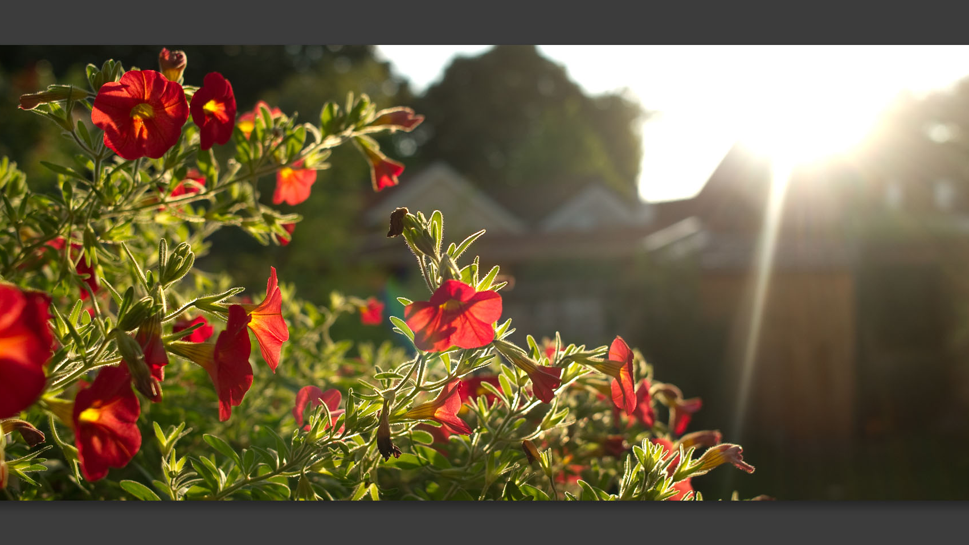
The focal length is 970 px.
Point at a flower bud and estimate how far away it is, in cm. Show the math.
Position in the image: (51, 95)
Opposite edges: (19, 102), (89, 91)
Size in pixels = sqrt((89 - 19)^2 + (102 - 91)^2) = 71 px
True size: about 2.2 cm
Distance from the camera = focal length * true size / size in pixels = 970 * 2.2 / 71 = 30.1 cm
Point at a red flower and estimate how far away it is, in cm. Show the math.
Position in the image: (12, 348)
Opposite edges: (8, 416), (15, 287)
Size in pixels = sqrt((15 - 8)^2 + (416 - 287)^2) = 129 px
True size: about 2.9 cm
Distance from the camera = focal length * true size / size in pixels = 970 * 2.9 / 129 = 21.8 cm
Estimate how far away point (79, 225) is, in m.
0.327
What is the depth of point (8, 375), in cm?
22.0
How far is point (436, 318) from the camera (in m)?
0.266
